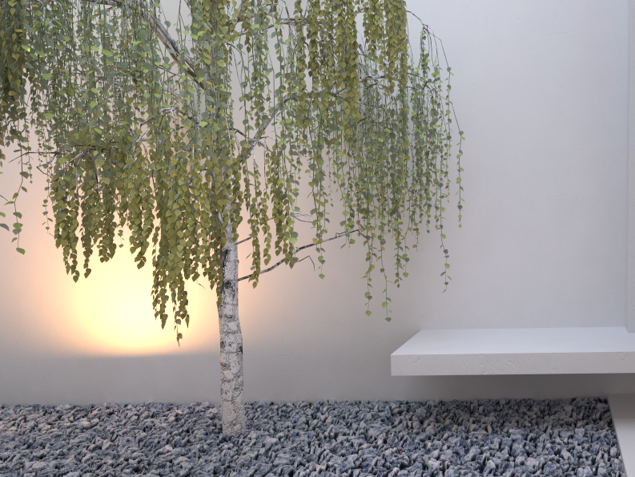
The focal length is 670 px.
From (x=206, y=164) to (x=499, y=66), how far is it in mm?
1790

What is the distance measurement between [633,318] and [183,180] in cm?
227

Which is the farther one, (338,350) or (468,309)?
(338,350)

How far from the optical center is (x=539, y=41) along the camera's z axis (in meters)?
3.57

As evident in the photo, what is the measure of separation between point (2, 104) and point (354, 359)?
2024 millimetres

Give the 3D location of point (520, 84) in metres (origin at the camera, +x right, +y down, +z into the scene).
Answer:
(1.05, -0.85, 3.61)

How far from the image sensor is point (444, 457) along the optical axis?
9.40 ft

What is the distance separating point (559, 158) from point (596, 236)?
49 cm

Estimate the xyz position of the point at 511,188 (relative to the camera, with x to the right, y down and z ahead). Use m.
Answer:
(1.02, -0.29, 3.65)

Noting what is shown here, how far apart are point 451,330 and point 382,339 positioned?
0.41 meters

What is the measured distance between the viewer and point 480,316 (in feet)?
12.2

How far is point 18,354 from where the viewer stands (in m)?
4.68

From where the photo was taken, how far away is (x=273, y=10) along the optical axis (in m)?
2.91

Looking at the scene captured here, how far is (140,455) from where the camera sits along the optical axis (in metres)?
3.40

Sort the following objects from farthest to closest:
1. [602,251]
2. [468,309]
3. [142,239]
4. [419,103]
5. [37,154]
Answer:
1. [37,154]
2. [468,309]
3. [602,251]
4. [419,103]
5. [142,239]

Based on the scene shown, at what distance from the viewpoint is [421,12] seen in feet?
12.4

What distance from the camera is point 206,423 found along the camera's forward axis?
12.6 ft

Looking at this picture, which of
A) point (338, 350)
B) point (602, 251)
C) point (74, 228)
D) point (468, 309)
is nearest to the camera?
point (74, 228)

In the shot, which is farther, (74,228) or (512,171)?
(512,171)

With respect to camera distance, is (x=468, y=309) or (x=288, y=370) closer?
(x=468, y=309)

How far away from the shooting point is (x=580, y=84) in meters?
3.50

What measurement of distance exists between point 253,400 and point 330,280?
84cm

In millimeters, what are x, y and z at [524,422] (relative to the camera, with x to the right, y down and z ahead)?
(1000, 917, 3193)
